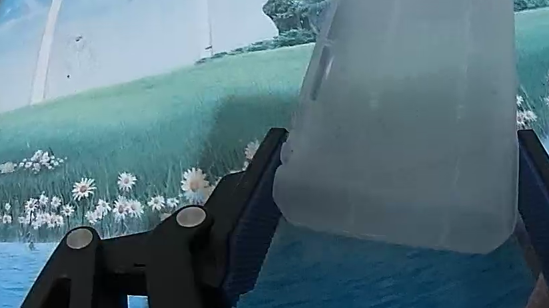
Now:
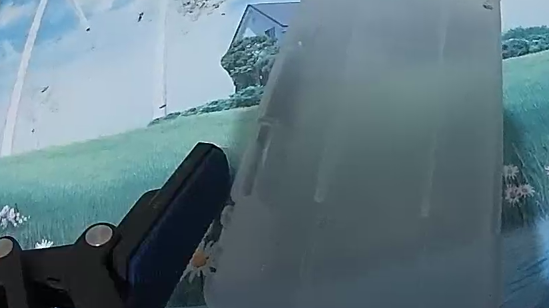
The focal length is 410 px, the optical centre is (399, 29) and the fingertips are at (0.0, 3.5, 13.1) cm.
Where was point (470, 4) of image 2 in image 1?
out of view
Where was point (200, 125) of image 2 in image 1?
[246, 63]
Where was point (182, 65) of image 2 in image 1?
[224, 13]
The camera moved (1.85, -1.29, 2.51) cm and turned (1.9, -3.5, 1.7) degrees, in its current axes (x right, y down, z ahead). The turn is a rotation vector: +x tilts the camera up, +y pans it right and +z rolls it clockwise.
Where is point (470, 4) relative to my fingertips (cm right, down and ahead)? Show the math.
In image 1: out of view, so can't triangulate
Estimated depth: about 11.2 cm
Right of the camera = (x - centre x) * depth / focal length = (470 - 399) * 11.2 / 410 = 1.9 cm
Down from the camera = (y - centre y) * depth / focal length = (4 - 29) * 11.2 / 410 = -0.7 cm
From the fingertips = (right, down, depth) - fingertips = (1.9, -0.7, 11.2) - (0.0, 3.5, 13.1) = (1.9, -4.2, -1.9) cm
Would closing now pinch that exact spot? no
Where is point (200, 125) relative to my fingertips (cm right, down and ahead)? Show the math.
In image 1: (246, 63)
Lens distortion: too large to triangulate
Estimated depth: about 12.0 cm
Right of the camera: about -6.5 cm
Down from the camera: about 3.1 cm
From the fingertips = (right, down, depth) - fingertips = (-6.5, 3.1, 12.0) - (0.0, 3.5, 13.1) = (-6.5, -0.4, -1.1) cm
Would closing now pinch that exact spot? no
